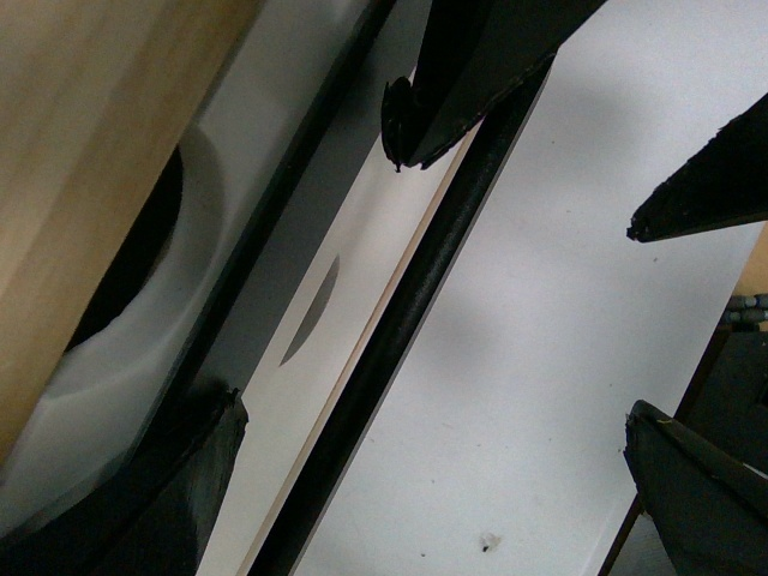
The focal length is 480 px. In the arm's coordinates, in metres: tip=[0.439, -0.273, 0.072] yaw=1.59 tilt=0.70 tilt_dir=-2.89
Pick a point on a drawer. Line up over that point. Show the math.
Drawer: pixel (258, 107)
Going straight down, the gripper lands at: (450, 382)
Offset right in the picture: about -0.023 m
Offset up in the picture: about 0.044 m
Picture right, in the arm's axes = (cos(yaw), sin(yaw)) = (cos(1.59), sin(1.59)) = (-0.019, 1.000)
Picture up, in the arm's axes = (-sin(yaw), cos(yaw)) = (-1.000, -0.019)
Move = offset right * picture right + offset up * picture up = -0.023 * (-0.019, 1.000) + 0.044 * (-1.000, -0.019) = (-0.044, -0.024) m
Target = tip + move = (0.439, -0.273) + (-0.044, -0.024) = (0.395, -0.297) m
Distance to move = sqrt((-0.044)^2 + (-0.024)^2) = 0.050 m
Lined up before the move (within 0.02 m)? 0.050 >= 0.02, so no
